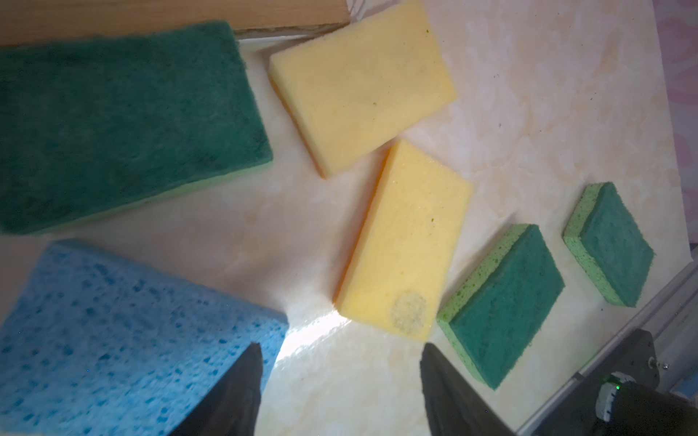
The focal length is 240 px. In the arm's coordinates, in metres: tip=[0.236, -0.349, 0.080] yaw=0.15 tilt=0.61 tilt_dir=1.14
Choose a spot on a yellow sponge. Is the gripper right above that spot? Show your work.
Yellow sponge: at (404, 241)
Where the gripper would land: (303, 303)
Gap right in the picture ≈ 0.062 m
Gap up in the picture ≈ 0.037 m
Picture right, in the arm's axes = (cos(yaw), sin(yaw)) = (cos(0.15), sin(0.15)) = (0.989, 0.149)
Picture up, in the arm's axes = (-sin(yaw), cos(yaw)) = (-0.149, 0.989)
Move = gap right * picture right + gap up * picture up = 0.062 * (0.989, 0.149) + 0.037 * (-0.149, 0.989) = (0.056, 0.046) m
Goal = tip + move = (0.236, -0.349) + (0.056, 0.046) = (0.292, -0.303) m
Length of the move = sqrt(0.056^2 + 0.046^2) = 0.072 m
Lined up (within 0.02 m)? 0.072 >= 0.02, so no
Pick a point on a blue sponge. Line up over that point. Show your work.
Blue sponge: at (113, 332)
Where the gripper would land: (303, 303)
Gap right in the picture ≈ -0.093 m
Gap up in the picture ≈ 0.000 m
Picture right, in the arm's axes = (cos(yaw), sin(yaw)) = (cos(0.15), sin(0.15)) = (0.989, 0.149)
Picture up, in the arm's axes = (-sin(yaw), cos(yaw)) = (-0.149, 0.989)
Move = gap right * picture right + gap up * picture up = -0.093 * (0.989, 0.149) + 0.000 * (-0.149, 0.989) = (-0.092, -0.014) m
Goal = tip + move = (0.236, -0.349) + (-0.092, -0.014) = (0.144, -0.363) m
Length of the move = sqrt((-0.092)^2 + (-0.014)^2) = 0.093 m
Already lined up (within 0.02 m)? 0.093 >= 0.02, so no
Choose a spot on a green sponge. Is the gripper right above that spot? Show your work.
Green sponge: at (120, 120)
Where the gripper would land: (303, 303)
Gap right in the picture ≈ -0.088 m
Gap up in the picture ≈ 0.091 m
Picture right, in the arm's axes = (cos(yaw), sin(yaw)) = (cos(0.15), sin(0.15)) = (0.989, 0.149)
Picture up, in the arm's axes = (-sin(yaw), cos(yaw)) = (-0.149, 0.989)
Move = gap right * picture right + gap up * picture up = -0.088 * (0.989, 0.149) + 0.091 * (-0.149, 0.989) = (-0.101, 0.077) m
Goal = tip + move = (0.236, -0.349) + (-0.101, 0.077) = (0.135, -0.272) m
Length of the move = sqrt((-0.101)^2 + 0.077^2) = 0.127 m
Lined up (within 0.02 m)? 0.127 >= 0.02, so no
